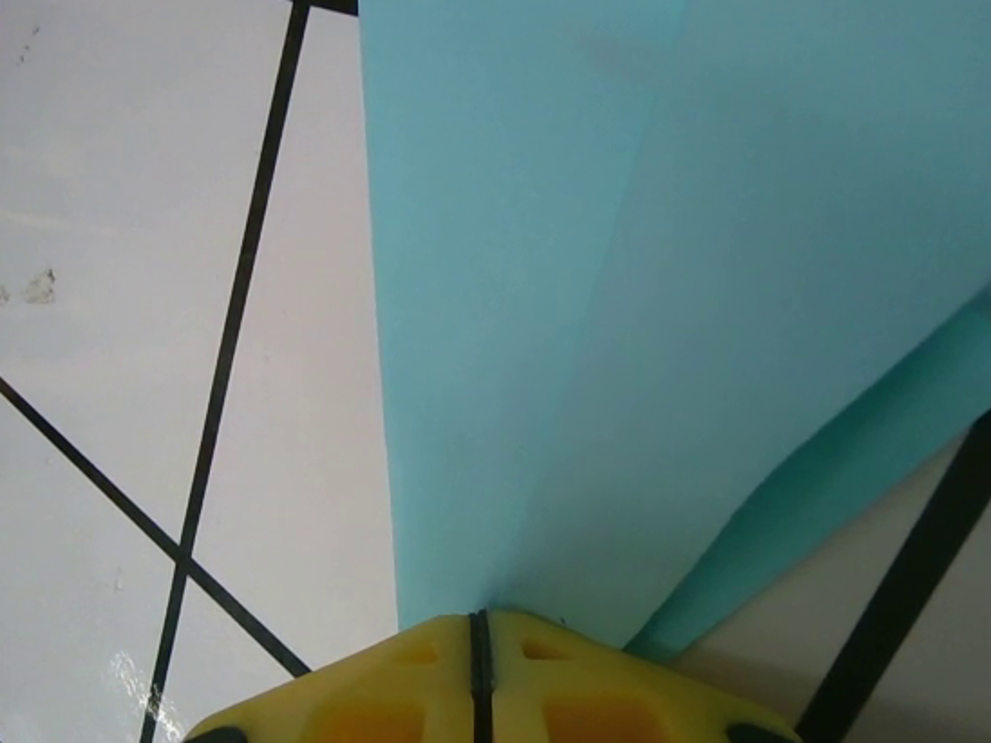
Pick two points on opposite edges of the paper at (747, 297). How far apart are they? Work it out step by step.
Real size: about 6.8 cm
Opposite edges: (377, 297), (970, 297)
Apparent size = 970 - 377 = 593 px
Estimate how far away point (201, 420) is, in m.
0.13
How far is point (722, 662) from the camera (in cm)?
7.7
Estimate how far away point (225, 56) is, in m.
0.11
